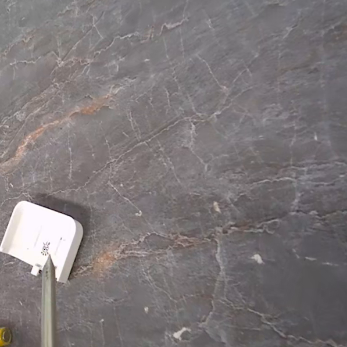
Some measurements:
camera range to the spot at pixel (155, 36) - 26.4 cm
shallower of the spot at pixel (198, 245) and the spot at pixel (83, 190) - The spot at pixel (198, 245)
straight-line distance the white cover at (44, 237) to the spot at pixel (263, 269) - 12.6 cm
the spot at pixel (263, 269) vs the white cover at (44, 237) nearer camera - The spot at pixel (263, 269)
